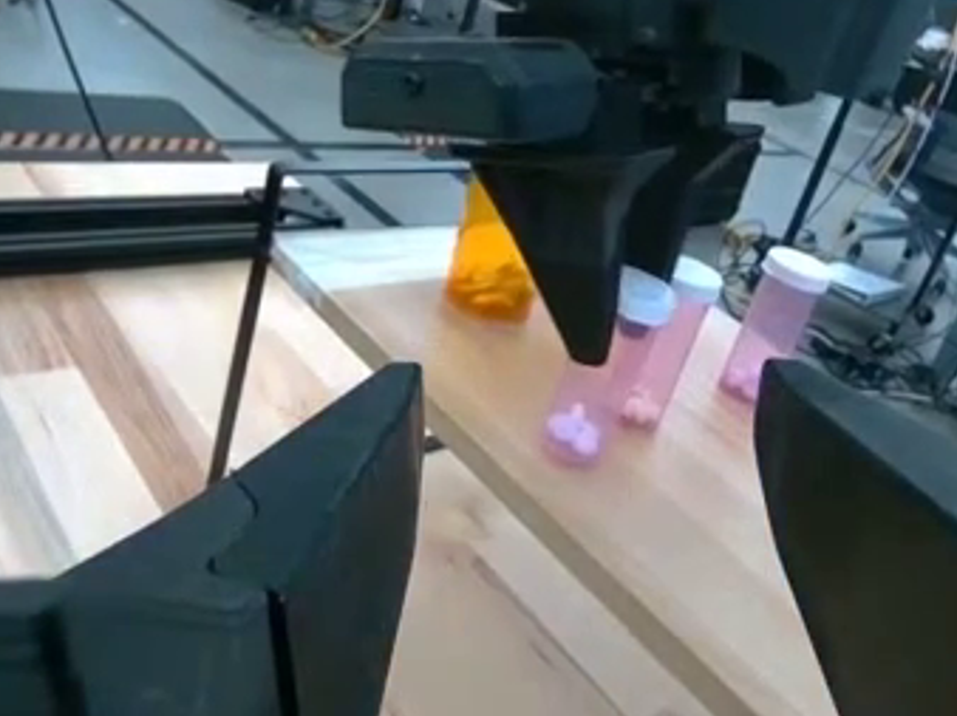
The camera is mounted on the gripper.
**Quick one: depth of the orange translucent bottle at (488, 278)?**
38.0cm

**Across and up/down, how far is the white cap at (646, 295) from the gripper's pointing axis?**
3.3cm to the right / 6.0cm down

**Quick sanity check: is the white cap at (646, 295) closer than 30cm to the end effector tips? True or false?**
true

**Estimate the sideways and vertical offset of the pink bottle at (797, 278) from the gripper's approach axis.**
10.2cm to the right / 8.2cm down

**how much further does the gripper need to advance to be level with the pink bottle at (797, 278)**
23.4cm

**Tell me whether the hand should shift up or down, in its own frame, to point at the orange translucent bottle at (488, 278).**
down

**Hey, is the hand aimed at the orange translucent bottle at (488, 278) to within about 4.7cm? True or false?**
false

